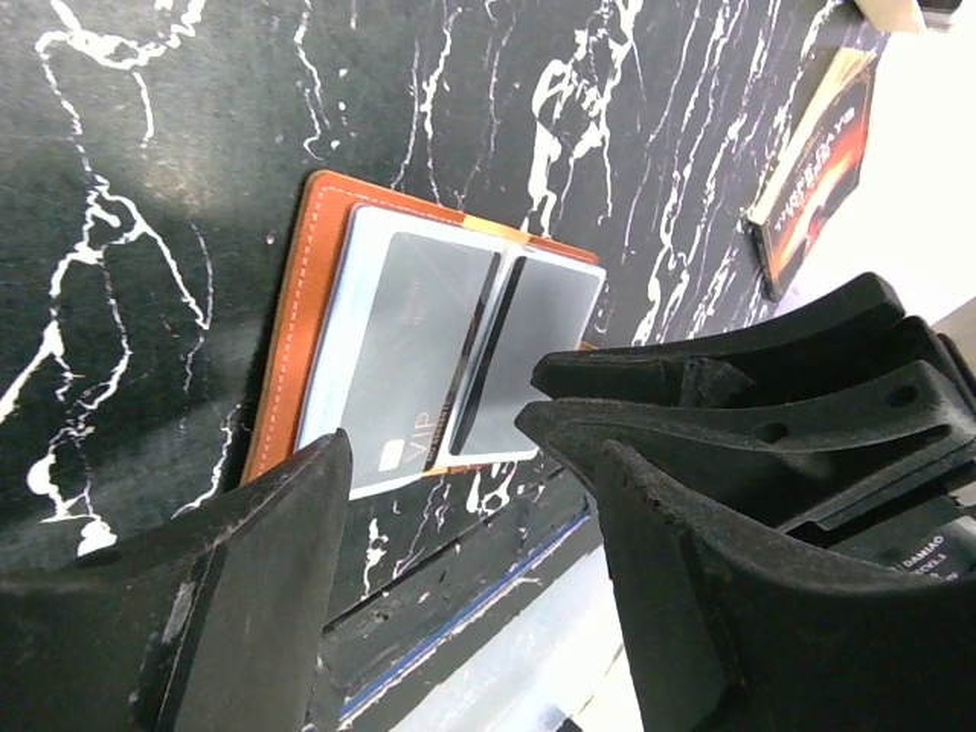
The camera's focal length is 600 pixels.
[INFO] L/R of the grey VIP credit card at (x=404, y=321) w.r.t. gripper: Left
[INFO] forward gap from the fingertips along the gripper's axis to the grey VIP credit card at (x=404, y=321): 47 mm
